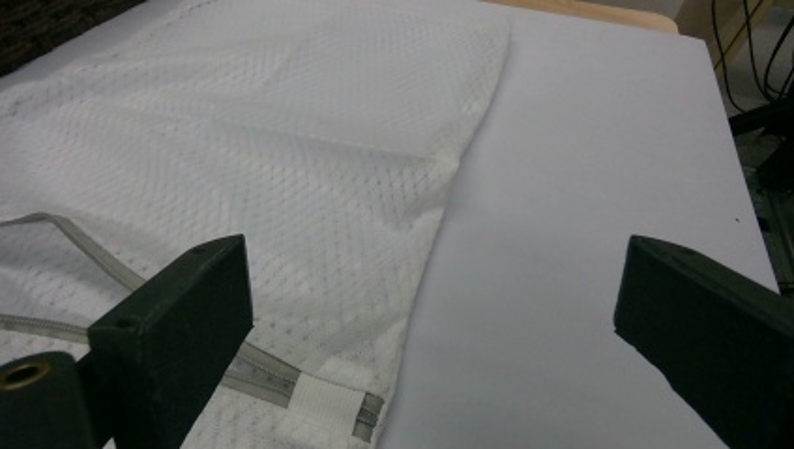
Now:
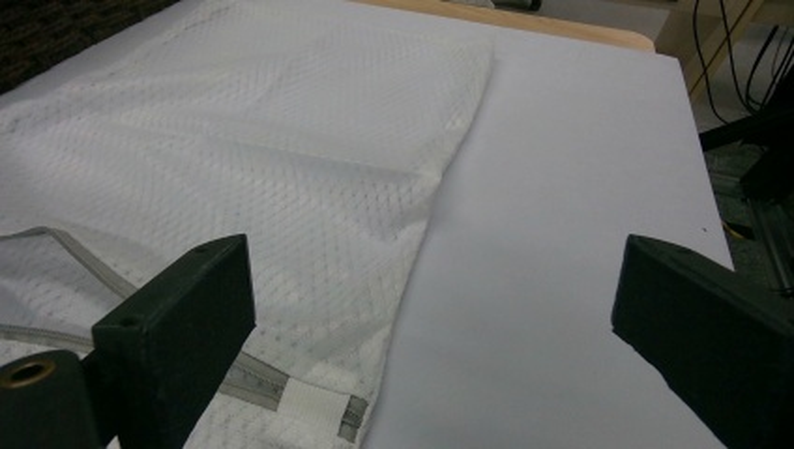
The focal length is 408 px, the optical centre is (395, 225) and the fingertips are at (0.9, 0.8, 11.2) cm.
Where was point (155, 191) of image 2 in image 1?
[159, 177]
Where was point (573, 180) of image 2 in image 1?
[594, 168]
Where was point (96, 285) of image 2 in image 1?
[99, 273]
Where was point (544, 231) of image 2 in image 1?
[563, 221]
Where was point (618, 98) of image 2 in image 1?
[643, 81]
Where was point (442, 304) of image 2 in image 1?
[460, 296]
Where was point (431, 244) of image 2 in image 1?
[448, 232]
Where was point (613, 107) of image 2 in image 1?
[637, 91]
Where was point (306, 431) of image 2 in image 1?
[319, 429]
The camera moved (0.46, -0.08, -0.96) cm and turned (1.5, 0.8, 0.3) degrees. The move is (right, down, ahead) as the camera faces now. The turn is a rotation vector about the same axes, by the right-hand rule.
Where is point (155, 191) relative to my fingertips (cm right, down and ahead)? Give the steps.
Match in image 1: (159, 177)
Lens distortion: small
Without the rotation = (159, 177) rotated by (-1.5, -0.8, -0.3) degrees = (152, 189)
Parallax in x = 152 − 155 = -3 px, too small to triangulate
Depth by eye ≈ 21.8 cm
Right of the camera ≈ -13.0 cm
Down from the camera ≈ -1.8 cm
From the fingertips = (right, down, depth) − fingertips = (-13.0, -1.8, 21.8) − (0.9, 0.8, 11.2) = (-13.9, -2.6, 10.6) cm
Between the fingers? no
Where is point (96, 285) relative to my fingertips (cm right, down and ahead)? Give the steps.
Match in image 1: (99, 273)
Lens distortion: small
Without the rotation = (99, 273) rotated by (-1.5, -0.8, -0.3) degrees = (89, 286)
Parallax in x = 89 − 96 = -7 px, too small to triangulate
Depth by eye ≈ 17.9 cm
Right of the camera ≈ -13.3 cm
Down from the camera ≈ 2.7 cm
From the fingertips = (right, down, depth) − fingertips = (-13.3, 2.7, 17.9) − (0.9, 0.8, 11.2) = (-14.2, 1.9, 6.7) cm
Between the fingers? no
